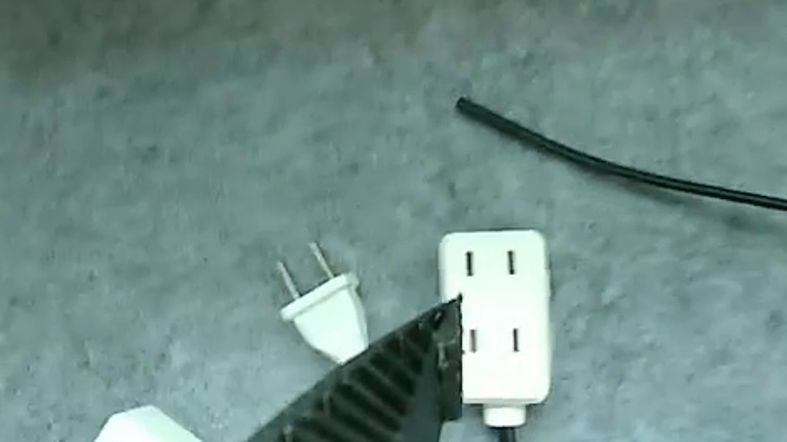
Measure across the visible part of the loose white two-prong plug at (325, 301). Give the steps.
Actual size ≈ 2.4 cm
Edges: (297, 330), (353, 274)
Size in pixels = sqrt((353 - 297)^2 + (330 - 274)^2) = 79 px
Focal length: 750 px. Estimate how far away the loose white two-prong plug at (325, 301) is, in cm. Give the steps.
Depth = focal length * actual size / size in pixels = 750 * 2.4 / 79 = 22.8 cm
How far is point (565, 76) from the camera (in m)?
0.244
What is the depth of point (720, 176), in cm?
23.2
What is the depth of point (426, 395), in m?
0.115
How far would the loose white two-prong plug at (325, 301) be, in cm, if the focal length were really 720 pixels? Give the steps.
Depth = focal length * actual size / size in pixels = 720 * 2.4 / 79 = 21.9 cm
